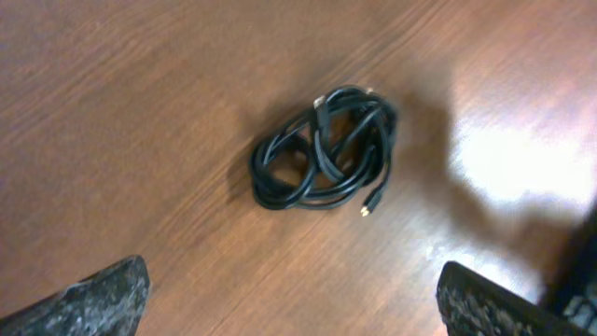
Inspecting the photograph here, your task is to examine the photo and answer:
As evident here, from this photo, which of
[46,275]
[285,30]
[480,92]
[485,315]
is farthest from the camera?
[480,92]

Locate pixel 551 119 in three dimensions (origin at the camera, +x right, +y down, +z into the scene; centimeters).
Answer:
(31.6, -6.2, 37.5)

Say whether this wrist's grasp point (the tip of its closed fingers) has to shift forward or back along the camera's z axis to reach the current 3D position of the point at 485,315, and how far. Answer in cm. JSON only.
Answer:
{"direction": "back", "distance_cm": 2.0}

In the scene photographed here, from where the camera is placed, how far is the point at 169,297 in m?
0.265

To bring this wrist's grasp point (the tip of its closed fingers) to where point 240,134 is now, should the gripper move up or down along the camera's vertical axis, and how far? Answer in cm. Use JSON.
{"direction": "up", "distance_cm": 6.7}

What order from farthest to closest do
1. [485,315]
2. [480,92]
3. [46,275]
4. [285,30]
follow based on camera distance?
1. [480,92]
2. [285,30]
3. [46,275]
4. [485,315]

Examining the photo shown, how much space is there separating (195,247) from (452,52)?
1.174 feet

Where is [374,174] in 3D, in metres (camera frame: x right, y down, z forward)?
(0.073, 0.005, 0.294)

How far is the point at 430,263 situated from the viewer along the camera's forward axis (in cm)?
31.7

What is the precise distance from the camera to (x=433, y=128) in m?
0.339

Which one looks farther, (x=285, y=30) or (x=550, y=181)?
(x=550, y=181)

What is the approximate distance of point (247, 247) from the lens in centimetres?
28.3

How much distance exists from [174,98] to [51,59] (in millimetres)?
111

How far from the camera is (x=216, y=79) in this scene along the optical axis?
29.8 cm

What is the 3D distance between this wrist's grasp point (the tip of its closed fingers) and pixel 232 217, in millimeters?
199

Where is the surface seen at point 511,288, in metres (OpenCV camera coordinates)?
(0.236, 0.134, 0.333)

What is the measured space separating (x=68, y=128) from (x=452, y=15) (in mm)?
432

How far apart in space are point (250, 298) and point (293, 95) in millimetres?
201

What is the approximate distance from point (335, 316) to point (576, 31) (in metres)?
0.482

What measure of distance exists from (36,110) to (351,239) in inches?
12.22

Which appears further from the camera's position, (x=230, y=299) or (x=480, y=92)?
(x=480, y=92)

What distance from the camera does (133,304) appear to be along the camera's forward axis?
8.5 centimetres

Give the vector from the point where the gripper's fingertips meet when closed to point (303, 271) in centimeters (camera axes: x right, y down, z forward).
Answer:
(0.5, 6.5, 19.5)

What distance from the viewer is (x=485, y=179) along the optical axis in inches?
13.54

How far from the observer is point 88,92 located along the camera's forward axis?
10.77 inches

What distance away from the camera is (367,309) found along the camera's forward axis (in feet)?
0.976

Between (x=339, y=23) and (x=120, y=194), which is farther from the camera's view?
(x=339, y=23)
